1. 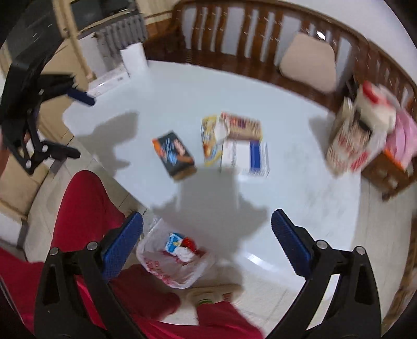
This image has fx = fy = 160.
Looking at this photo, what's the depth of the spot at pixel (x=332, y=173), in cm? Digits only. 27
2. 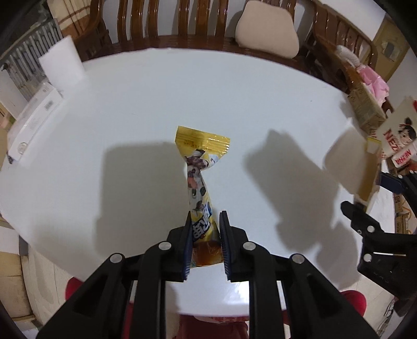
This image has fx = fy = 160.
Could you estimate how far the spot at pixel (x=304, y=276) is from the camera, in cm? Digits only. 5
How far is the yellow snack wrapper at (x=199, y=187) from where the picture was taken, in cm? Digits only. 10
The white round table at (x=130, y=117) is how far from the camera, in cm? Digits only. 21
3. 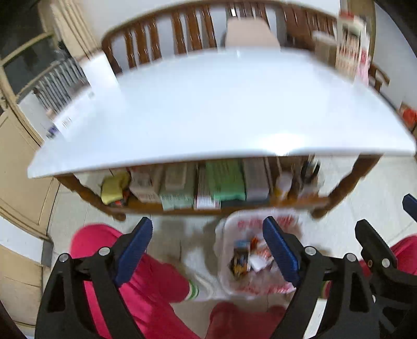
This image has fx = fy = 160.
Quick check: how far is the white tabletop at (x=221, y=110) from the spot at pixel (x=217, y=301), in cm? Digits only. 62
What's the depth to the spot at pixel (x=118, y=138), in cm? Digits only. 21
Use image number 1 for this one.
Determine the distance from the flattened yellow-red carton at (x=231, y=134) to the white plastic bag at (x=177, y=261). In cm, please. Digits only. 59
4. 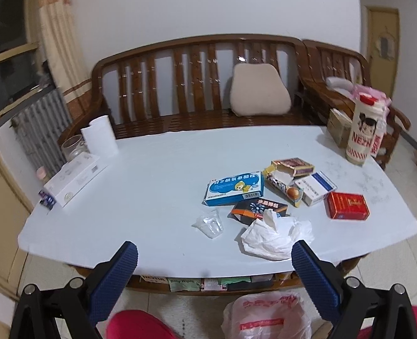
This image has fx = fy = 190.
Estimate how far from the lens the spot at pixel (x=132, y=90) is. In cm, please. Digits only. 136
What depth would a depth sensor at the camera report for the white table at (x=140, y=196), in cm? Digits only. 42
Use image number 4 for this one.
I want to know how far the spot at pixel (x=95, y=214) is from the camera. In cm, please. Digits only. 39
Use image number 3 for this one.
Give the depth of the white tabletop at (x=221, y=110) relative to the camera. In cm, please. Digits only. 20
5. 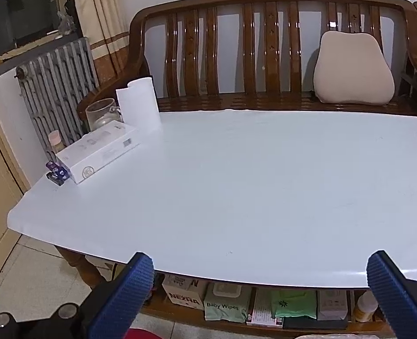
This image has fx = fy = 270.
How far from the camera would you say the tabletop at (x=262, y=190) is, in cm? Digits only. 42
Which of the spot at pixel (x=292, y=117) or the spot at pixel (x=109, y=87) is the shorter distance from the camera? spot at pixel (x=292, y=117)
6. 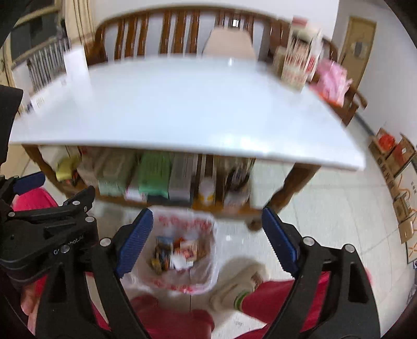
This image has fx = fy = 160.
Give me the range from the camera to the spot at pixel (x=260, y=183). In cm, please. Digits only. 79
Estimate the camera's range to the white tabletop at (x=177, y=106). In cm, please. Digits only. 24
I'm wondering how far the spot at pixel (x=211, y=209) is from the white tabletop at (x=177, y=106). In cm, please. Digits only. 35
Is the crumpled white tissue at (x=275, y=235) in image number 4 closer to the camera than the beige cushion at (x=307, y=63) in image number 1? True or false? true
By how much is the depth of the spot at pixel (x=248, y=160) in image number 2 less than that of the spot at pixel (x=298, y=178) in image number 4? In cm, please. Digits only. 21
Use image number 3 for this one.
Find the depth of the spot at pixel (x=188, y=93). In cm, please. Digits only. 25
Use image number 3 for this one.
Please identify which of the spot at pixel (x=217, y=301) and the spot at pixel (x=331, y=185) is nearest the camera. spot at pixel (x=217, y=301)
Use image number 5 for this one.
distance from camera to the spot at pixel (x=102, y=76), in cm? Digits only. 138
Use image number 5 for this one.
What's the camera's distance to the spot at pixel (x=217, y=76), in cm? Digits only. 149
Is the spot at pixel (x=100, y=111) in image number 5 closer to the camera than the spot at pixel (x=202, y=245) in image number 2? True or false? false
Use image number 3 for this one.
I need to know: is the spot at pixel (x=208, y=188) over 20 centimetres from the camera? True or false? true
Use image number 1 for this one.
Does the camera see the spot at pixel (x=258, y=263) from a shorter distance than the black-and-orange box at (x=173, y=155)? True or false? true
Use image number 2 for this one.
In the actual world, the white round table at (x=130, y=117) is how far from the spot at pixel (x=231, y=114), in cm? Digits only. 15
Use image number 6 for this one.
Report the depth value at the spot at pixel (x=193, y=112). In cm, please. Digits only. 23
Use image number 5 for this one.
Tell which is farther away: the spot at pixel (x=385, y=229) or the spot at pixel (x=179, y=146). spot at pixel (x=179, y=146)
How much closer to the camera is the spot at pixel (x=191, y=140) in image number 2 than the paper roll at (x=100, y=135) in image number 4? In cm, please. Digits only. 41
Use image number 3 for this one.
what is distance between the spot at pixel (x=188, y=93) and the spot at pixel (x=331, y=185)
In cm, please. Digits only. 78
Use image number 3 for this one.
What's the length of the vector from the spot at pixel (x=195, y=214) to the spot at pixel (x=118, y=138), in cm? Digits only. 37
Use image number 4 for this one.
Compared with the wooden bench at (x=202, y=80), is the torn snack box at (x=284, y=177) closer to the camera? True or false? true
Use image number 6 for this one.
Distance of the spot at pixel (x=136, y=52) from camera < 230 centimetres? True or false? true
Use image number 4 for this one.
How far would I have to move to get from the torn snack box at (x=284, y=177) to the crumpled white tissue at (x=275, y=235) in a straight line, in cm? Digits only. 17
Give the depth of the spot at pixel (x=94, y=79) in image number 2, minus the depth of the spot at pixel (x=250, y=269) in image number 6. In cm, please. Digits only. -25
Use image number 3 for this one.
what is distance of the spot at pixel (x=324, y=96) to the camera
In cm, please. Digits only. 20
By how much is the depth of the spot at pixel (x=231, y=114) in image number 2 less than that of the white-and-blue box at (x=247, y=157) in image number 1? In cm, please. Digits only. 6
